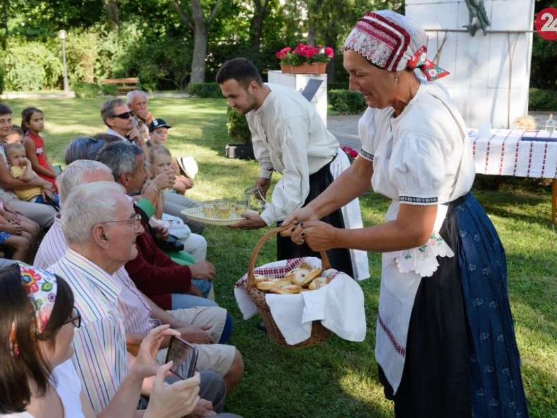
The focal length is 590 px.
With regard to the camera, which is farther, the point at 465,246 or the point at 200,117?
the point at 200,117

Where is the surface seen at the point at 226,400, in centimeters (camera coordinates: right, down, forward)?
(-33, 120, 368)

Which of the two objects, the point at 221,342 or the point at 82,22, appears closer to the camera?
the point at 221,342

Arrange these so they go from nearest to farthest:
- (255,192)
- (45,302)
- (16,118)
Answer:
1. (45,302)
2. (255,192)
3. (16,118)

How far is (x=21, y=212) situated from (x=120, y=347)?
169 inches

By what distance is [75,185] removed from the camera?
3132 millimetres

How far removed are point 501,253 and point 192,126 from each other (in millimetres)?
13722

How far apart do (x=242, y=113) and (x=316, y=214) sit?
142cm

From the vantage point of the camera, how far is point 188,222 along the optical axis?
5.73 m

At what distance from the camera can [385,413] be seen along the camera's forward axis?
11.5 feet

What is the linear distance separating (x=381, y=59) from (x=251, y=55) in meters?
30.4

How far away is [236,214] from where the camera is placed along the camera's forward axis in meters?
4.02

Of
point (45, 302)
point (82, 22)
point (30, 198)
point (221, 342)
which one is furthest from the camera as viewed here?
point (82, 22)

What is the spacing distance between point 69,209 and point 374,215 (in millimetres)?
5376

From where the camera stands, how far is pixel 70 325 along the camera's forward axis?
5.55 feet

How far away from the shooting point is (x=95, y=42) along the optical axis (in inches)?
1168

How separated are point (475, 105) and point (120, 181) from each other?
318 inches

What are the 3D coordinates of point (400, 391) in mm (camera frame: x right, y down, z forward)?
(559, 836, 2715)

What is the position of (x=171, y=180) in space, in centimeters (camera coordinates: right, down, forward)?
(-75, -20, 409)

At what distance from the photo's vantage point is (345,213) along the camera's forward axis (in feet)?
14.4

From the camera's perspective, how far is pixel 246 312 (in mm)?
3259

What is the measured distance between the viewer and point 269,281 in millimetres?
3113

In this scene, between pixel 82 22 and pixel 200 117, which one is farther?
pixel 82 22
